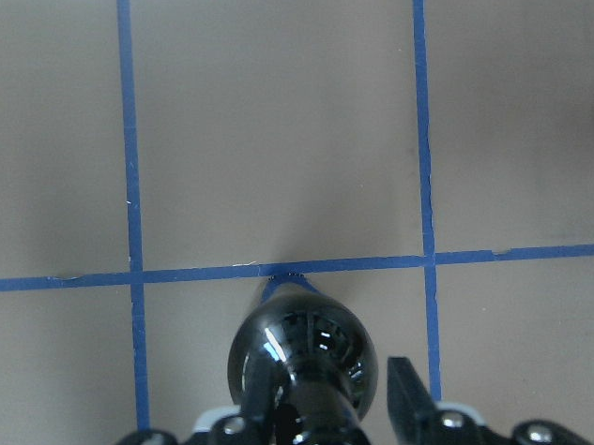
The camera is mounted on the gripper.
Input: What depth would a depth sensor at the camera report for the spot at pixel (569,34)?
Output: It's 370 mm away.
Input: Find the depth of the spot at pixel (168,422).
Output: It's about 354 mm away.
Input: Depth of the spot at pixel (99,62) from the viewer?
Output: About 351 mm.
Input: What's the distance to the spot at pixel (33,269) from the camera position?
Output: Looks like 349 mm.
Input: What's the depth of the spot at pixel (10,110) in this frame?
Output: About 348 mm.
